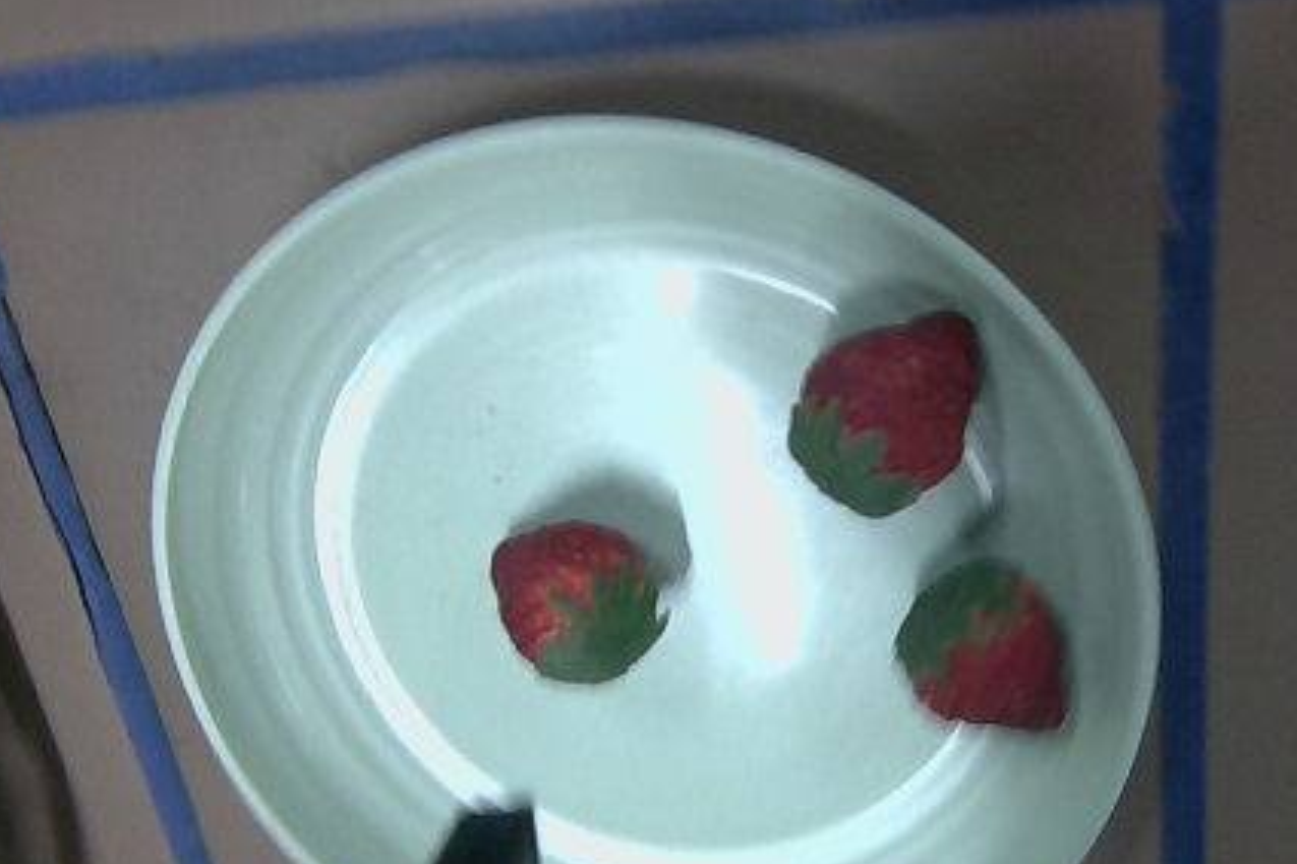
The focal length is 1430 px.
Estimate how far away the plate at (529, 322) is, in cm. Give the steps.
Real size ≈ 19.5 cm
Edges: (193, 344), (1116, 805)
Size in the image = sqrt((1116 - 193)^2 + (805 - 344)^2) = 1032 px
Distance = focal length * real size / size in the image = 1430 * 19.5 / 1032 = 27.0 cm
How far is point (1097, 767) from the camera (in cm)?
28.3
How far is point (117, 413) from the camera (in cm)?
29.0
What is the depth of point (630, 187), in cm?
24.7
